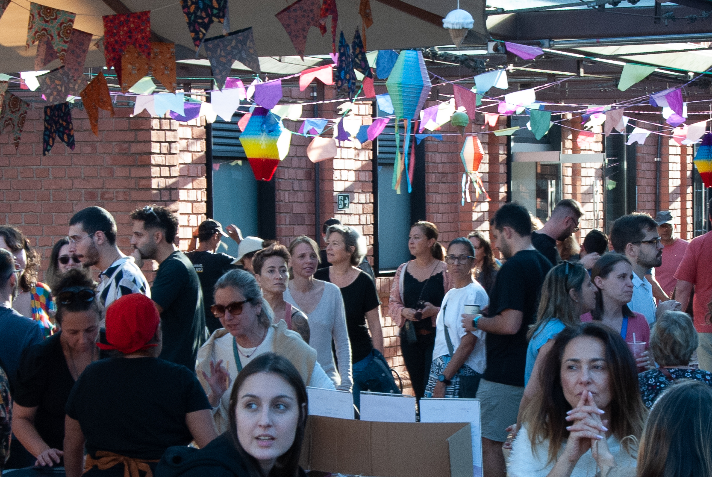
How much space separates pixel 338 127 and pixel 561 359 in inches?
357

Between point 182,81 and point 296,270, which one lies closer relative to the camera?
point 296,270

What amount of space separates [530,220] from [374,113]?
5.36 metres

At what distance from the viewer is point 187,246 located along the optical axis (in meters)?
12.4

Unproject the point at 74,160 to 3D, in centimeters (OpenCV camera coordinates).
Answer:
(-232, -64, 1190)

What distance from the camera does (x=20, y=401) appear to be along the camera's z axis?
607cm

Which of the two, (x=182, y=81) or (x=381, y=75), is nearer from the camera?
(x=381, y=75)

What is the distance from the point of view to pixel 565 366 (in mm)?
4657

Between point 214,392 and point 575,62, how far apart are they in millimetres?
6422

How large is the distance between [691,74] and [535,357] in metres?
6.39

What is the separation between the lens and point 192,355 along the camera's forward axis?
325 inches

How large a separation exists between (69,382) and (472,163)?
890 centimetres

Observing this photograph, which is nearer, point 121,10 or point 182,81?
point 121,10

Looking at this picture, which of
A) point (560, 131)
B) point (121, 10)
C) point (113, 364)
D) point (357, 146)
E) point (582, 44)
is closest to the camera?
point (113, 364)

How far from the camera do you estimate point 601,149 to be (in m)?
20.4

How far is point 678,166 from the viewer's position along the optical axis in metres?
23.4

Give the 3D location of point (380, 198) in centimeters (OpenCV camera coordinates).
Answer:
(26, -42, 1509)

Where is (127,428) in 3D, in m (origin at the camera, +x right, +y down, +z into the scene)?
(-0.82, 0.69, 5.11)

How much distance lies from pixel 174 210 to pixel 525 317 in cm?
495

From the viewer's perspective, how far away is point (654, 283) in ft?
33.6

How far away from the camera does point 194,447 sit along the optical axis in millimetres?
4925

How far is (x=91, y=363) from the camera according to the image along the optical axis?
212 inches

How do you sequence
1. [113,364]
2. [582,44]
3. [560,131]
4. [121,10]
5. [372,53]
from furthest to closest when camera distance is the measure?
[560,131], [582,44], [372,53], [121,10], [113,364]
